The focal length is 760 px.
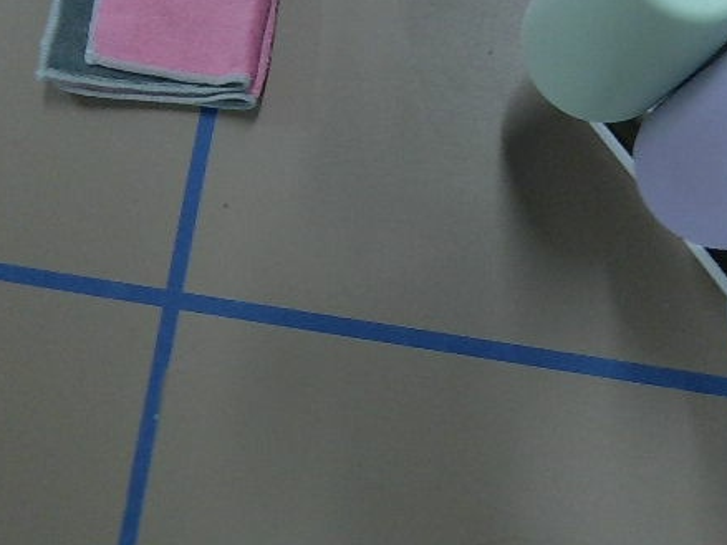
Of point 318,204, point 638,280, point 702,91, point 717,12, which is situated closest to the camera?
point 717,12

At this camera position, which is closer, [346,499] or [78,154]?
[346,499]

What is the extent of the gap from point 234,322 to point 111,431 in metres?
0.09

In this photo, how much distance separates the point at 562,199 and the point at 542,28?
110 millimetres

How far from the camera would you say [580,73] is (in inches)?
12.47

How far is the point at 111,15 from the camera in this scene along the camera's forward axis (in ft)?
1.47

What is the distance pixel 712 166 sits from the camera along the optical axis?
0.938 ft

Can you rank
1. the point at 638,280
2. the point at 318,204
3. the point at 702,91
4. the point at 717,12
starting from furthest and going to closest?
the point at 318,204 → the point at 638,280 → the point at 702,91 → the point at 717,12

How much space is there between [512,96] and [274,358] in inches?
7.72

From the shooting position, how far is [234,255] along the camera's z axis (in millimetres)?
434

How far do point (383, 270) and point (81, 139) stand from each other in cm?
19.5

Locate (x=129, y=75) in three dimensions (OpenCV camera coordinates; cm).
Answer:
(-13.4, -11.4, 44.5)

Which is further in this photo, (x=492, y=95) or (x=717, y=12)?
(x=492, y=95)

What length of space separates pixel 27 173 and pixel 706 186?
37.1cm

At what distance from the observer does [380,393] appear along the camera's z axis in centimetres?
41.3

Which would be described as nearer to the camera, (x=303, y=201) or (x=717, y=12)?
(x=717, y=12)

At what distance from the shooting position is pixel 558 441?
15.59 inches

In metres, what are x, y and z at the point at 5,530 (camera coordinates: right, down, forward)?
(-0.197, 0.142, 0.435)

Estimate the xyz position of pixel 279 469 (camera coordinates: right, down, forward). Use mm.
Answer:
(-45, 106, 416)

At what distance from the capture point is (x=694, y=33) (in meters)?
0.26

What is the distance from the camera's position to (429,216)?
1.376 feet

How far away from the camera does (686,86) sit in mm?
302

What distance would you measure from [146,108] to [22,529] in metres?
0.24
